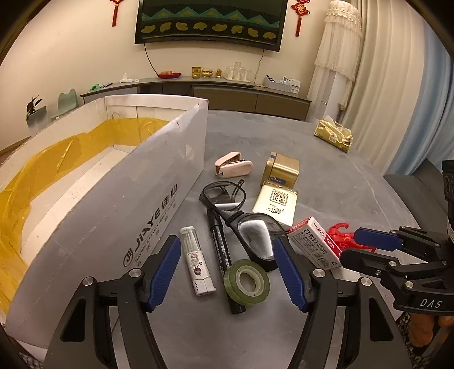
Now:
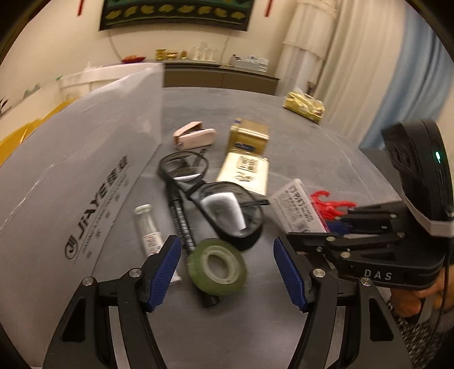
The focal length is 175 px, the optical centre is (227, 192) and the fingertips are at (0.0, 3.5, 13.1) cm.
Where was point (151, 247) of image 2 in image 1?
[194, 262]
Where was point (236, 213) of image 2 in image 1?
[265, 239]
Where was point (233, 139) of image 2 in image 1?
[268, 173]
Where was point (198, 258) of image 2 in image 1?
[232, 274]
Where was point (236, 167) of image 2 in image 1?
[269, 199]
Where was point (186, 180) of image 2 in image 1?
[226, 208]
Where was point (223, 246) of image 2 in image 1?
[253, 266]
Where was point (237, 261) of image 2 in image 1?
[263, 279]
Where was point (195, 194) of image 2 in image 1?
[234, 222]
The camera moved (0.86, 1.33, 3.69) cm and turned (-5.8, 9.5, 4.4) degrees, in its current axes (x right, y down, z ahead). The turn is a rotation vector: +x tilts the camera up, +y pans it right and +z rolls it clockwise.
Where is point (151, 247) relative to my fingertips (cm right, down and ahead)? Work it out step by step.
Match in image 1: (194, 262)
Lens distortion: too large to triangulate
Estimated depth: about 14.6 cm
Right of the camera: about -7.0 cm
Down from the camera: about 5.1 cm
From the fingertips = (right, down, depth) - fingertips = (-7.0, 5.1, 14.6) - (0.0, 3.5, 13.1) = (-7.0, 1.6, 1.5) cm
Would closing now pinch that exact spot? no
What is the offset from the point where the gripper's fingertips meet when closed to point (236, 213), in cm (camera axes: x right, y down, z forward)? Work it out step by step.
Match in image 1: (265, 239)
Lens distortion: small
Corrected for the turn = (265, 239) rotated by (5.8, -9.5, -4.4) degrees = (238, 218)
Shift in y = 218 - 213 = 5 px, too small to triangulate
Estimated depth: about 15.2 cm
Right of the camera = (x - centre x) * depth / focal length = (236 - 227) * 15.2 / 175 = 0.8 cm
Down from the camera = (y - centre y) * depth / focal length = (213 - 192) * 15.2 / 175 = 1.8 cm
From the fingertips = (right, down, depth) - fingertips = (0.8, 1.8, 15.2) - (0.0, 3.5, 13.1) = (0.8, -1.7, 2.1) cm
Would closing now pinch that exact spot? no
